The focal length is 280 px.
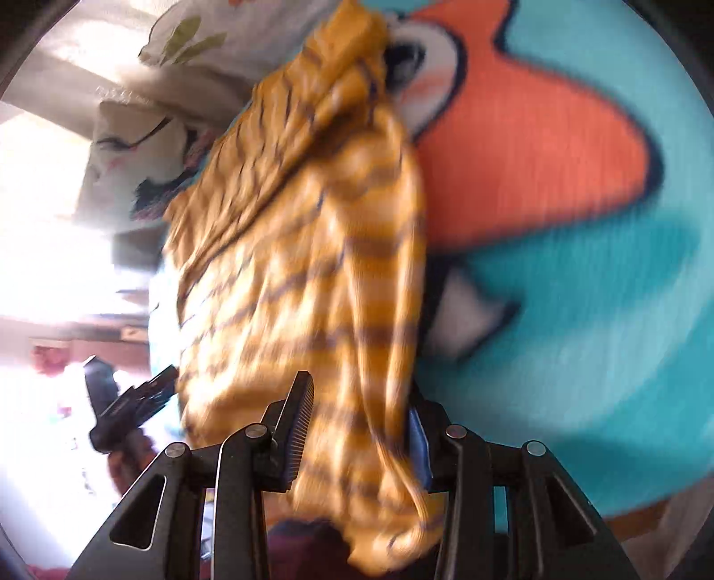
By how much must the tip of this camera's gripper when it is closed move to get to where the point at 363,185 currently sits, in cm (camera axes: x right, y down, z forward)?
(0.5, -10.2, 0.9)

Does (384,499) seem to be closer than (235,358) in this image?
Yes

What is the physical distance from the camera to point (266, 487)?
62mm

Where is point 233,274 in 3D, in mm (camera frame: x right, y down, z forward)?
(-109, -29, 233)

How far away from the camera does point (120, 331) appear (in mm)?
1235

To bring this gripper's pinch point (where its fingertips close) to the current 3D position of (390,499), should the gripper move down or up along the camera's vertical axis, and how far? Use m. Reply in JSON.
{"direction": "down", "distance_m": 0.054}

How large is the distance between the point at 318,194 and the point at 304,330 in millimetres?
83

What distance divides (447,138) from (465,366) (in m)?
0.112

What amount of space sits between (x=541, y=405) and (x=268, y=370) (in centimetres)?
15.6

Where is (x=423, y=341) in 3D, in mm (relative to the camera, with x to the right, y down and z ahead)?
(32, 15, 120)

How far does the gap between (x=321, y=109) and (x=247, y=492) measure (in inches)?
7.95

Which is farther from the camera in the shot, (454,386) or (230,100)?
(230,100)

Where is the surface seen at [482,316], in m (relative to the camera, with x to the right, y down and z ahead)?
(0.053, 0.004, 0.103)

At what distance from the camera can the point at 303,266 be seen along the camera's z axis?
16.2cm

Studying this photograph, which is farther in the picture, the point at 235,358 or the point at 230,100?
the point at 230,100

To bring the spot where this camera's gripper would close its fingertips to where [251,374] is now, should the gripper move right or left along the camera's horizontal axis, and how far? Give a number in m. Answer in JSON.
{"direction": "left", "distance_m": 0.073}

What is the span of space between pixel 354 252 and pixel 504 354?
0.264 feet

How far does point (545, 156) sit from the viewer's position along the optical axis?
3.27 inches

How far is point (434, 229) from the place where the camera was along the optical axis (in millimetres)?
120

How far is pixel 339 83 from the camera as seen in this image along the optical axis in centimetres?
13.8

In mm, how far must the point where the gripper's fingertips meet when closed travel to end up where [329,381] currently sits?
16

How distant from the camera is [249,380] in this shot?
0.183m

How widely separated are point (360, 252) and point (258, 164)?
0.521 ft

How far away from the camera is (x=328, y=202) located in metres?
0.146

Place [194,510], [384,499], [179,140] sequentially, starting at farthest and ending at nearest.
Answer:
1. [179,140]
2. [384,499]
3. [194,510]

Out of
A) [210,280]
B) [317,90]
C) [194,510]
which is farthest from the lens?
[210,280]

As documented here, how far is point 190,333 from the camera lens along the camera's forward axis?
0.312 meters
